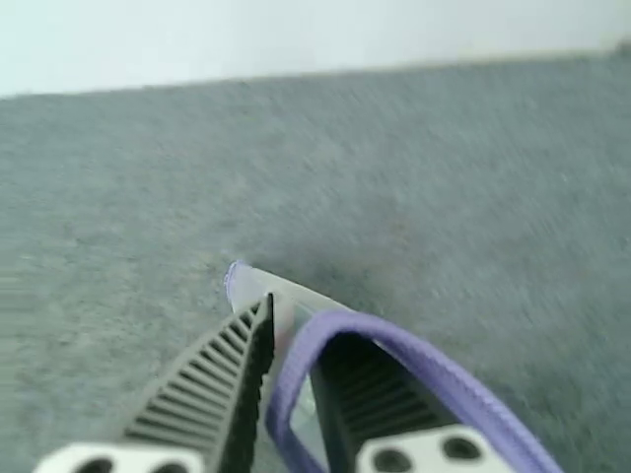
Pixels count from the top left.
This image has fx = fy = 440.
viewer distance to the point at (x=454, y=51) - 0.523m
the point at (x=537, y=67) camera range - 0.568m
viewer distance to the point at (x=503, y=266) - 0.395m
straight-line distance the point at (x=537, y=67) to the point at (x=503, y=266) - 0.319m
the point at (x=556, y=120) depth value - 0.513m
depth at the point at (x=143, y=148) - 0.417m
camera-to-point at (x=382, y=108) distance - 0.487m
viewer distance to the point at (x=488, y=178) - 0.451m
